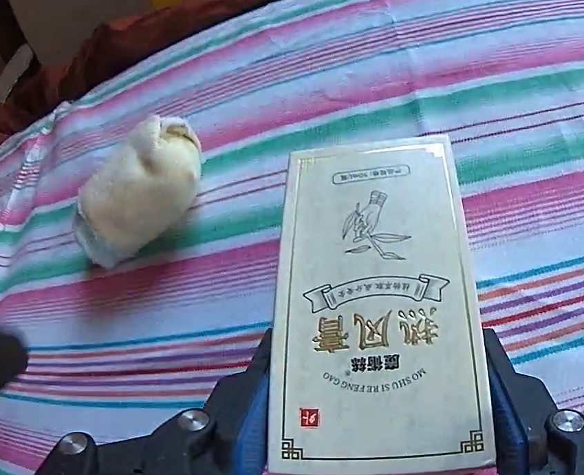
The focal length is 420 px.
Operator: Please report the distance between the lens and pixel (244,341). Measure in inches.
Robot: Depth: 6.6 inches.
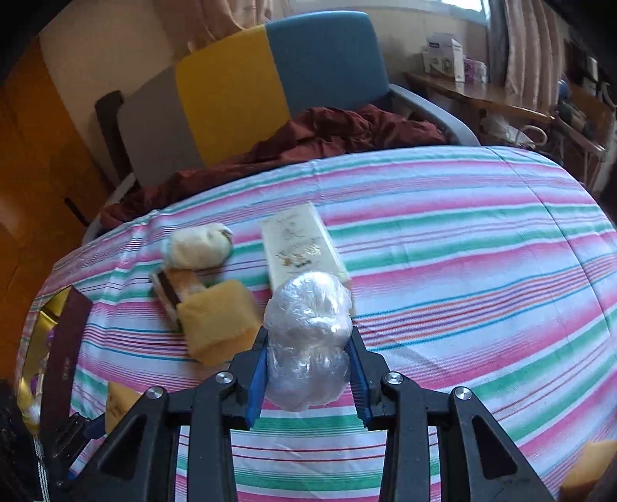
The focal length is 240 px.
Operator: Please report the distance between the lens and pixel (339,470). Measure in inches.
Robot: Depth: 4.5 inches.
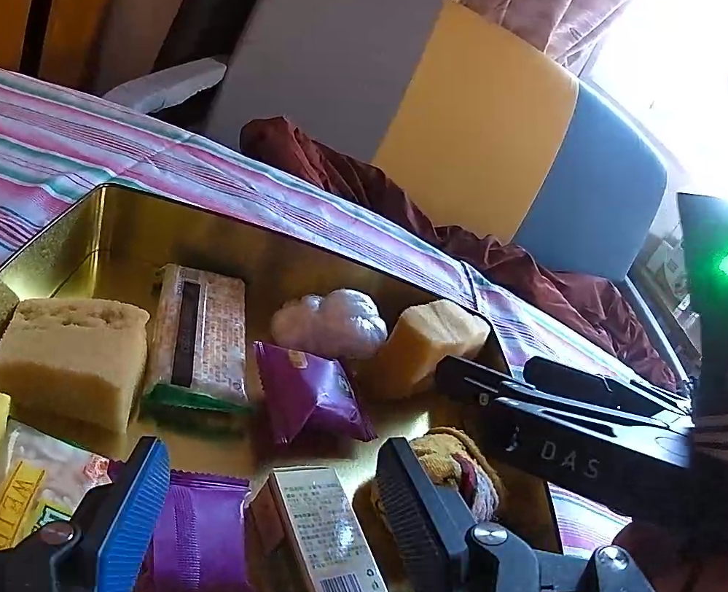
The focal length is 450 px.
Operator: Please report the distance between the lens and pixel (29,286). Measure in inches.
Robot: Depth: 7.1 inches.
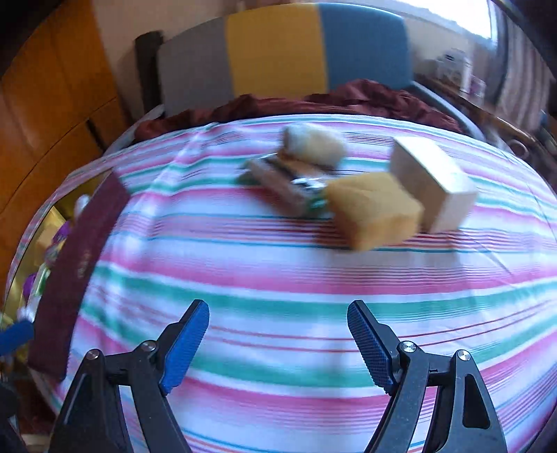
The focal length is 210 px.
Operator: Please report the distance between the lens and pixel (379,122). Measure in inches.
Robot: Depth: 11.8 inches.
